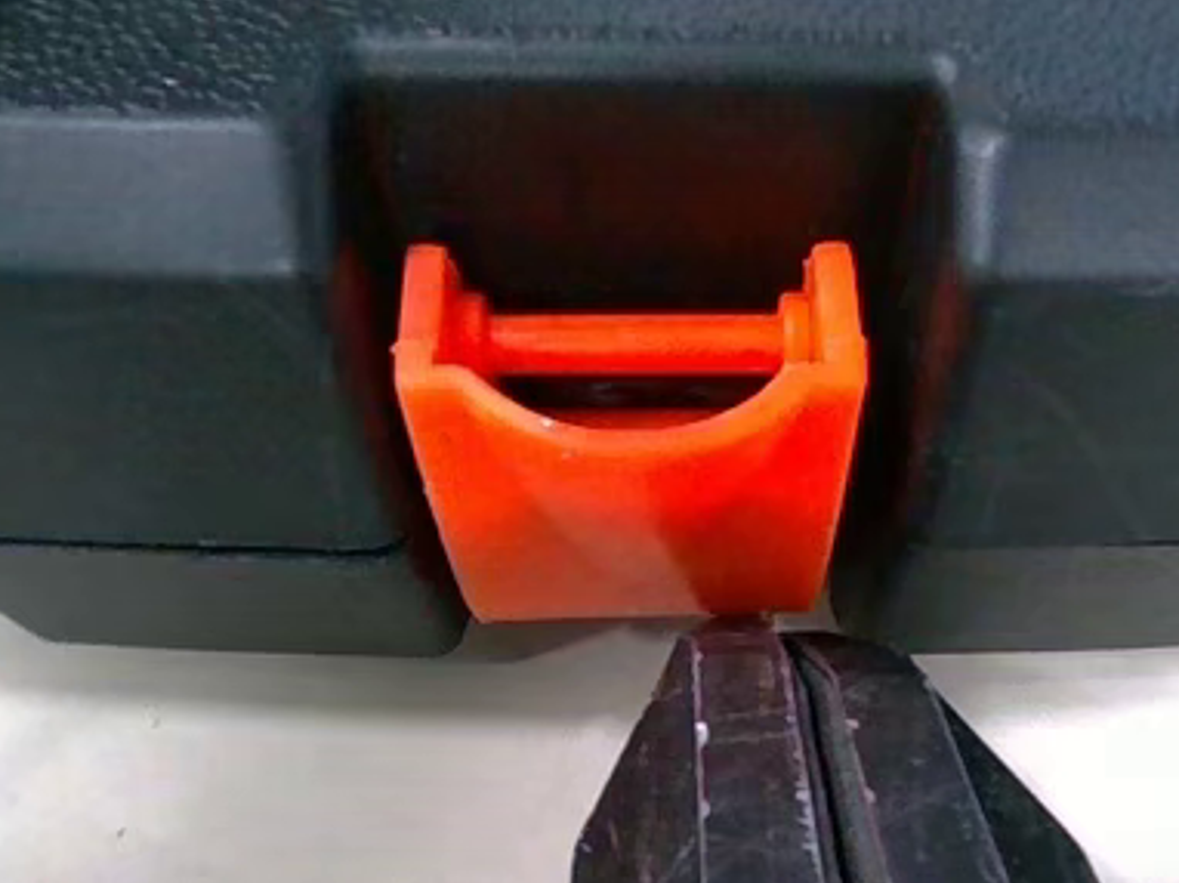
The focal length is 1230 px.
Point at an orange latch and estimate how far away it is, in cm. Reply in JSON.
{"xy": [643, 498], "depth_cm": 7.3}
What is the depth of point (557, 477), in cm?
7.2
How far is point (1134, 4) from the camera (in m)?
0.068
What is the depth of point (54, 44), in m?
0.063
